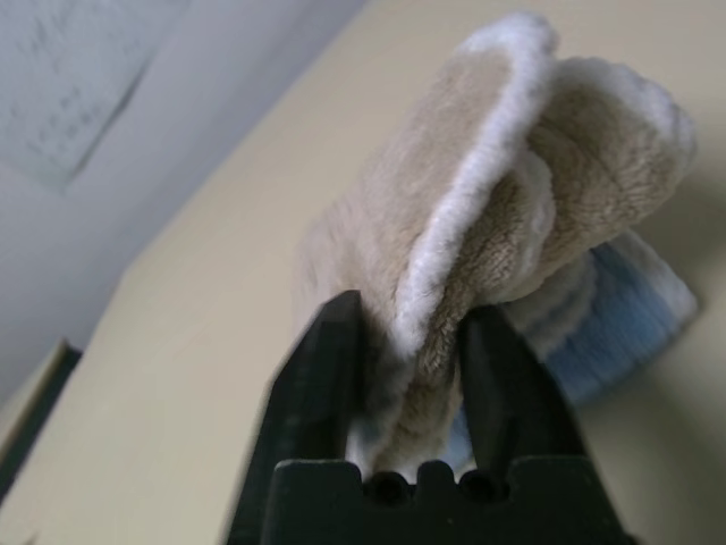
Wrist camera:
Question: How far from the camera would you say the surface at (616, 341) is?
[1] 15.9 cm [2] 29.7 cm
Answer: 1

Question: Measure the straight-line distance from the surface at (225, 491) to the surface at (616, 341).
[1] 29.0 cm [2] 50.9 cm
Answer: 1

Question: The surface at (635, 192) is further than the surface at (335, 390) by how much?
[1] 1.8 cm [2] 3.0 cm
Answer: 2

Question: Distance from camera to the surface at (225, 491): does it exceed 76 cm?
[1] Yes [2] No
Answer: 2

Question: In this picture, how far from the camera is the surface at (452, 291)?
[1] 11.1 cm [2] 19.9 cm
Answer: 1

